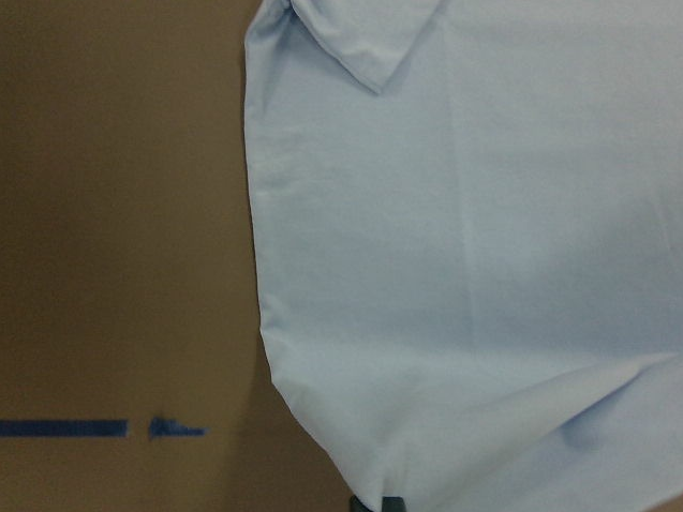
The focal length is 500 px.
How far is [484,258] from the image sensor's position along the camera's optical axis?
33.3 cm

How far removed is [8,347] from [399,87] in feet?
0.969

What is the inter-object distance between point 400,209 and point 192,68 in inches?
6.38

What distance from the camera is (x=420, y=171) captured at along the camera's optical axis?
33.2cm

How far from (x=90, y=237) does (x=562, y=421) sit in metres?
0.288

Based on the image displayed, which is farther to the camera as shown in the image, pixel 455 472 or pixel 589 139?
pixel 589 139

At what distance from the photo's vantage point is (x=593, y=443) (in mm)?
253

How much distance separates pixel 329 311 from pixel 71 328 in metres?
0.159

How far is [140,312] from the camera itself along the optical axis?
310 millimetres

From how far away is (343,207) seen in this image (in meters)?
0.326

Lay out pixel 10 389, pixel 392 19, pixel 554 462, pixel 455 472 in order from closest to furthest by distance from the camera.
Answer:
pixel 455 472 → pixel 554 462 → pixel 10 389 → pixel 392 19

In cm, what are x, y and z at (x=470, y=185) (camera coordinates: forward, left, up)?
(33.5, -8.6, 4.7)

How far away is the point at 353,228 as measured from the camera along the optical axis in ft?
1.069

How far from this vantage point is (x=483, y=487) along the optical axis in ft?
0.664

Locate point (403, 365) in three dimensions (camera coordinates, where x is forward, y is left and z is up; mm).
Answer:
(321, -40, -71)

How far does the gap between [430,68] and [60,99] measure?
0.780 ft

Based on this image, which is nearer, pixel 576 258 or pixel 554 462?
pixel 554 462

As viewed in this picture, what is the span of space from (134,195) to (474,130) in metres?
0.225

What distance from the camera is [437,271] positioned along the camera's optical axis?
0.330 meters

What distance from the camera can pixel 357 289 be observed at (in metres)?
0.324

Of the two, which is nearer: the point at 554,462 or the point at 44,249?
the point at 554,462

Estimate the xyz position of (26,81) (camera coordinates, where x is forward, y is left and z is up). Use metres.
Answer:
(0.309, 0.195, 0.108)

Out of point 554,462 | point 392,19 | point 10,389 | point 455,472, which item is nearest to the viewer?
point 455,472
